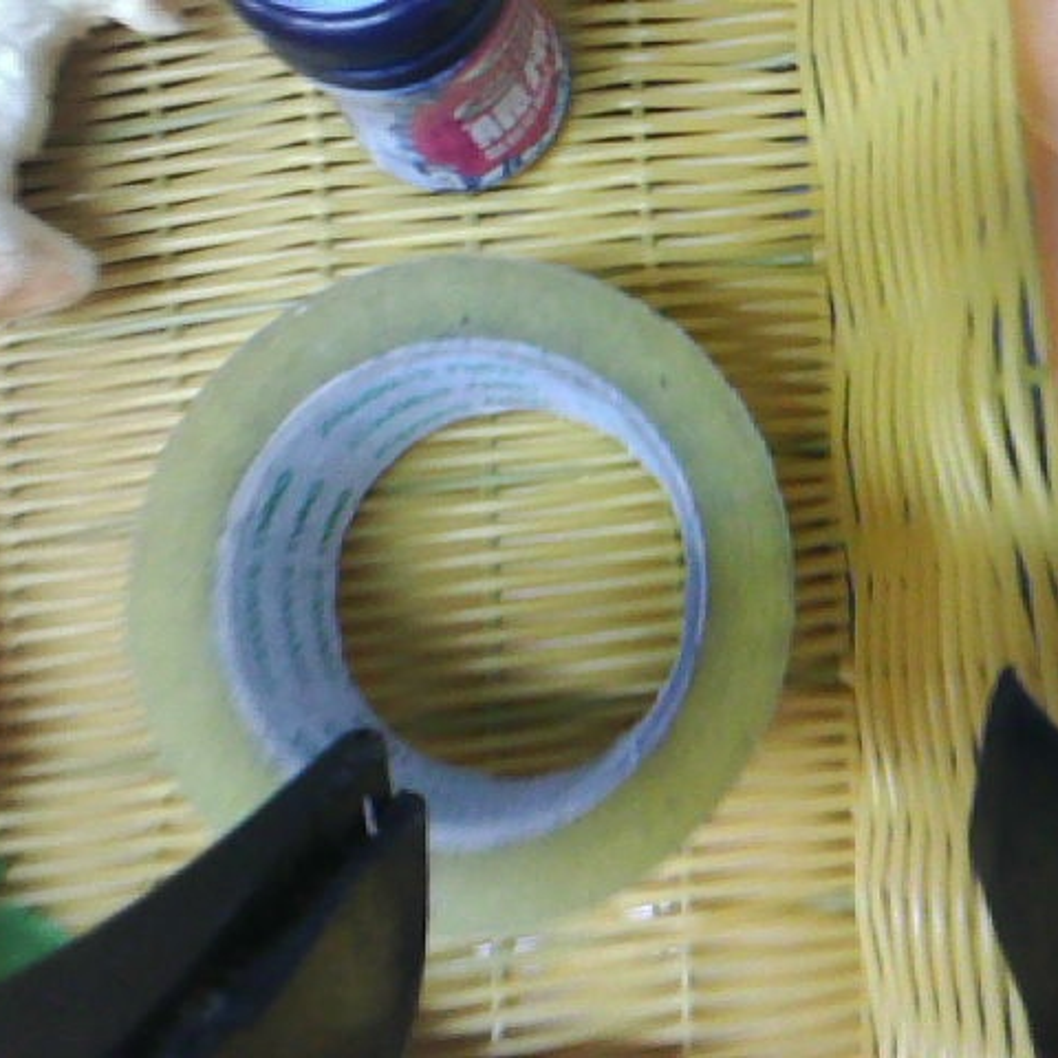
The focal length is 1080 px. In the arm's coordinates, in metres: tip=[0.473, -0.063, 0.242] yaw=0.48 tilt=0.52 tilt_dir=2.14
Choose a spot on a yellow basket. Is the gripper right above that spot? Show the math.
Yellow basket: at (812, 177)
Going straight down, the gripper lands at: (715, 759)
Offset right in the picture ≈ 0.024 m
Offset up in the picture ≈ 0.119 m
Picture right, in the arm's axes = (cos(yaw), sin(yaw)) = (cos(0.48), sin(0.48)) = (0.887, 0.462)
Picture up, in the arm's axes = (-sin(yaw), cos(yaw)) = (-0.462, 0.887)
Move = offset right × picture right + offset up × picture up = 0.024 × (0.887, 0.462) + 0.119 × (-0.462, 0.887) = (-0.034, 0.117) m
Target = tip + move = (0.473, -0.063) + (-0.034, 0.117) = (0.439, 0.054) m
Length of the move = √((-0.034)² + 0.117²) = 0.122 m
Lined up (within 0.02 m)? 0.122 ≥ 0.02, so no
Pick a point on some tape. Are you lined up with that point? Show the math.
Tape: at (404, 351)
Going straight down, the gripper lands at: (715, 759)
Offset right in the picture ≈ -0.050 m
Offset up in the picture ≈ 0.070 m
Picture right, in the arm's axes = (cos(yaw), sin(yaw)) = (cos(0.48), sin(0.48)) = (0.887, 0.462)
Picture up, in the arm's axes = (-sin(yaw), cos(yaw)) = (-0.462, 0.887)
Move = offset right × picture right + offset up × picture up = -0.050 × (0.887, 0.462) + 0.070 × (-0.462, 0.887) = (-0.077, 0.039) m
Target = tip + move = (0.473, -0.063) + (-0.077, 0.039) = (0.396, -0.024) m
Length of the move = √((-0.077)² + 0.039²) = 0.086 m
Lined up (within 0.02 m)? 0.086 ≥ 0.02, so no
